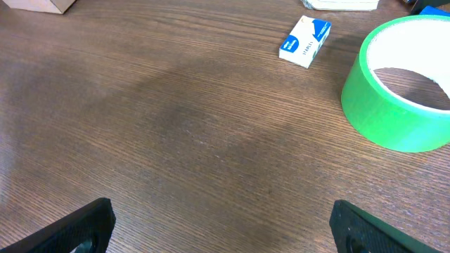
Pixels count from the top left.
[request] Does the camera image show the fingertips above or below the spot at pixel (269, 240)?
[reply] above
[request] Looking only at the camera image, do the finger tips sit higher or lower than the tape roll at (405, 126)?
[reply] lower
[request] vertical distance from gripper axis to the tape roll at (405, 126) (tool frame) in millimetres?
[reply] up 9 millimeters
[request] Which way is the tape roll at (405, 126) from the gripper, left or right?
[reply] right
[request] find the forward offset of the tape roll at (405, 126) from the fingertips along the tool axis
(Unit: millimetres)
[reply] 65 millimeters
